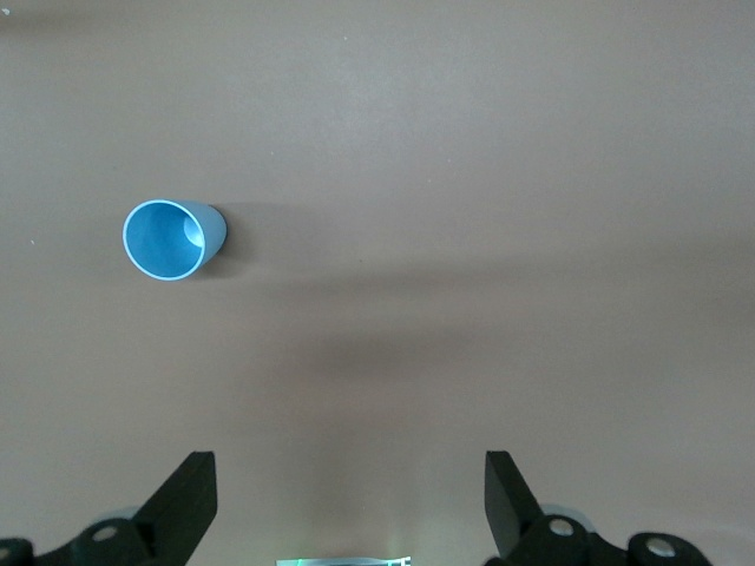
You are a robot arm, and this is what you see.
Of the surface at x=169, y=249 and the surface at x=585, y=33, the surface at x=585, y=33 is lower.
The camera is 54.2 cm above the table.
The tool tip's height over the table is 40.1 cm.
